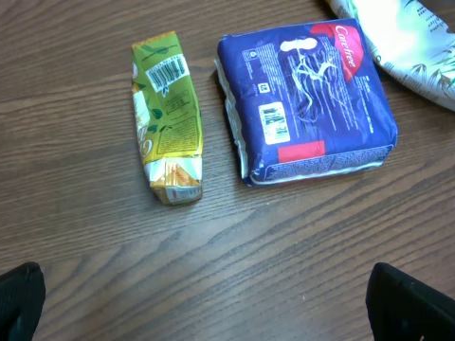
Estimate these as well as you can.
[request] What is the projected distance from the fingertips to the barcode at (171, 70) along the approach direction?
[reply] 183 millimeters.
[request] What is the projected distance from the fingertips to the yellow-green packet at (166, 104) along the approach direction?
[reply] 177 millimeters.
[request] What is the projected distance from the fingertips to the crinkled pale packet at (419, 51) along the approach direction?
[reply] 239 millimeters.
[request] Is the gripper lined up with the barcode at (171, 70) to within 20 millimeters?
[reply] Nope.
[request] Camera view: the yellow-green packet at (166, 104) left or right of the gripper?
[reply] Left.
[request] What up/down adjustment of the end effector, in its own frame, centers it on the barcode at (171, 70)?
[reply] Up 36 millimeters.
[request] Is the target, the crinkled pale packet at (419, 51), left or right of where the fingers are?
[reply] Right.
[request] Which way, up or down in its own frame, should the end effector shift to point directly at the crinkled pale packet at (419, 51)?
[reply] Up.
